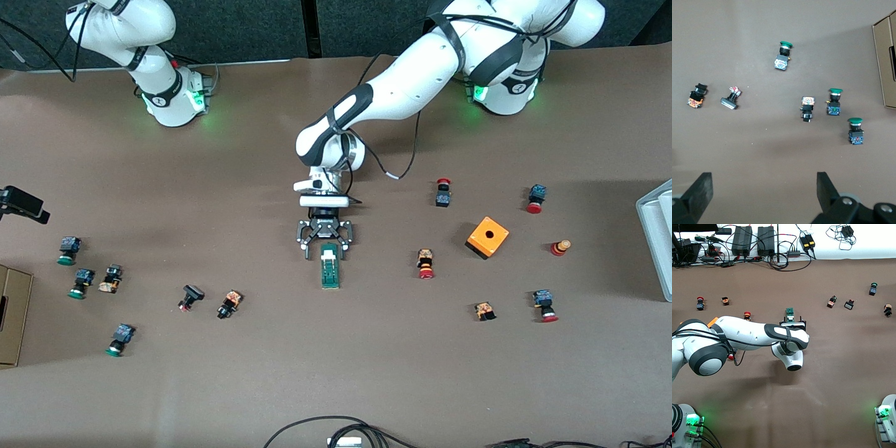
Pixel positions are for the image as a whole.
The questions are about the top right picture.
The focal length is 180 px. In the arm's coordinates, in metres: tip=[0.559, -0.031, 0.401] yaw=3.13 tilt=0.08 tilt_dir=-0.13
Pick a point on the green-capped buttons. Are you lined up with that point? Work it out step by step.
Green-capped buttons: pixel (833, 101)
Spot straight below the gripper: (781, 118)
Offset right in the picture ≈ 0.157 m
Offset up in the picture ≈ 0.052 m
Picture right, in the arm's axes = (cos(yaw), sin(yaw)) = (cos(3.13), sin(3.13)) = (-1.000, 0.012)
Picture up, in the arm's axes = (-sin(yaw), cos(yaw)) = (-0.012, -1.000)
Move = offset right × picture right + offset up × picture up = 0.157 × (-1.000, 0.012) + 0.052 × (-0.012, -1.000) = (-0.158, -0.050) m
Target = tip + move = (0.559, -0.031) + (-0.158, -0.050) = (0.401, -0.081) m
Distance to move = √((-0.158)² + (-0.050)²) = 0.166 m
Lined up (within 0.02 m)? 0.166 ≥ 0.02, so no
